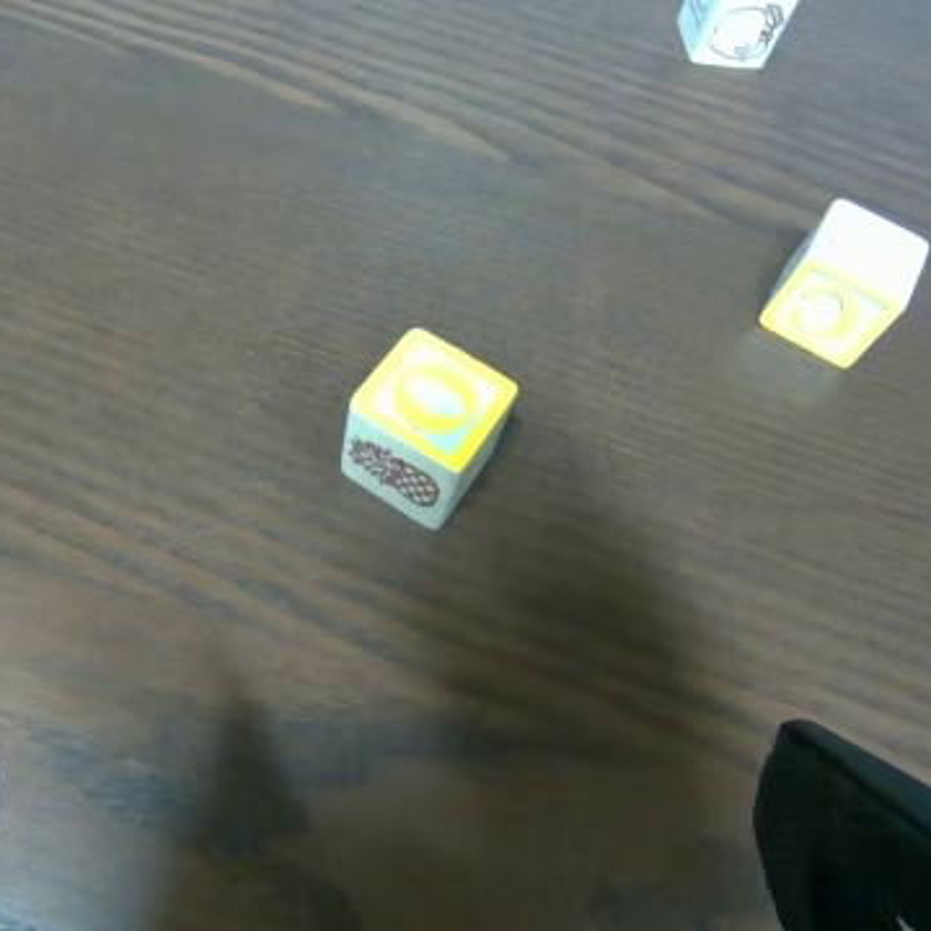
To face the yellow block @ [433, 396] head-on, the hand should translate 15 mm to the right and 2 mm up.
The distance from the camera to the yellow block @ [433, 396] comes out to 192 mm.
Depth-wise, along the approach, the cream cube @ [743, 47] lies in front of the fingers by 284 mm.
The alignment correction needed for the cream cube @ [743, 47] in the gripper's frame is 142 mm to the right and 76 mm up.
